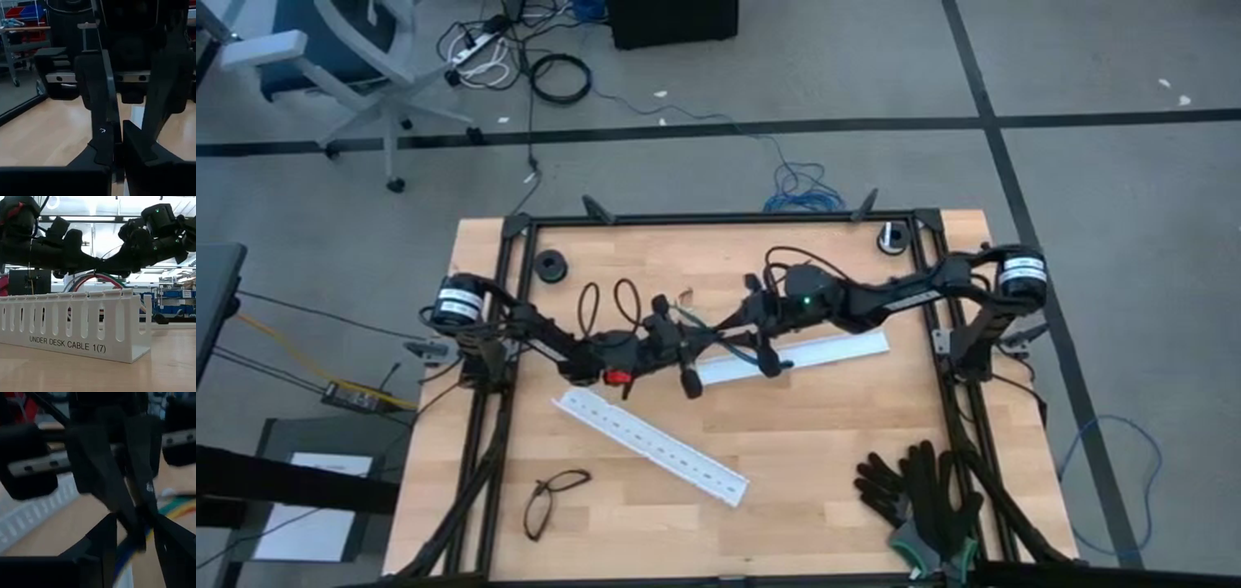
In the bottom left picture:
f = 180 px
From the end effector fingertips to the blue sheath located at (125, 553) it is 21 mm.
